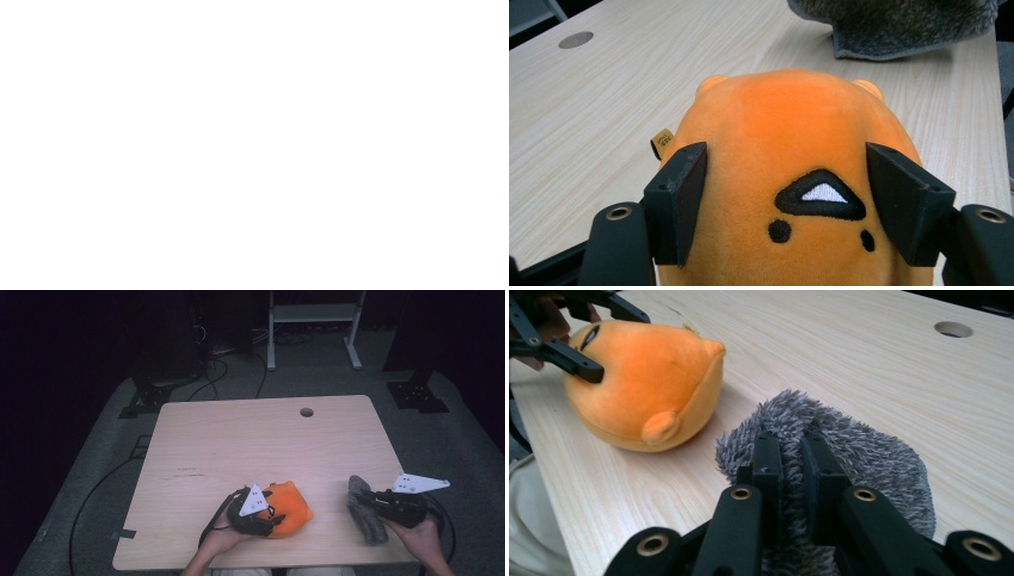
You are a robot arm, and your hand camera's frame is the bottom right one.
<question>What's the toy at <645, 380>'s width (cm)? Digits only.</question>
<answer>13.3</answer>
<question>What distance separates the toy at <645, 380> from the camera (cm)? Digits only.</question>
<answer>20.0</answer>
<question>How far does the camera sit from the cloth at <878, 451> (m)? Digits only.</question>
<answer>0.116</answer>
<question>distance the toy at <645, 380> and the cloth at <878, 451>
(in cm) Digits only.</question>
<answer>17.2</answer>
